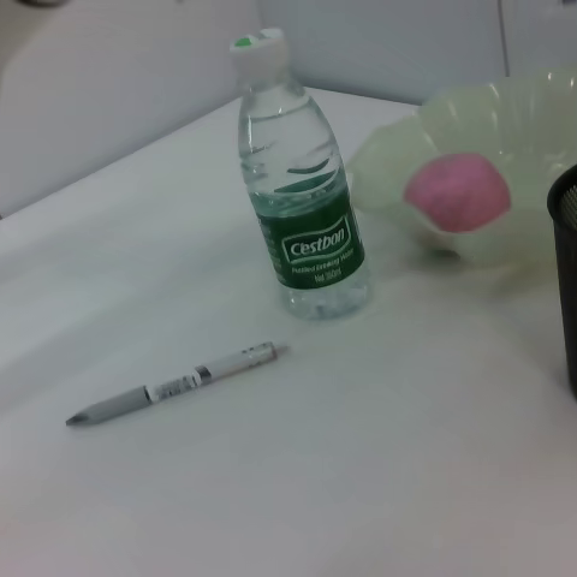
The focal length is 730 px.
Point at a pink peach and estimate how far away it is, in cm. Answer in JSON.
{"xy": [457, 194], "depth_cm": 45.5}
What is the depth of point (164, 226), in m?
0.677
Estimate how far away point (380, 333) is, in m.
0.448
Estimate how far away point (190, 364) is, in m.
0.483
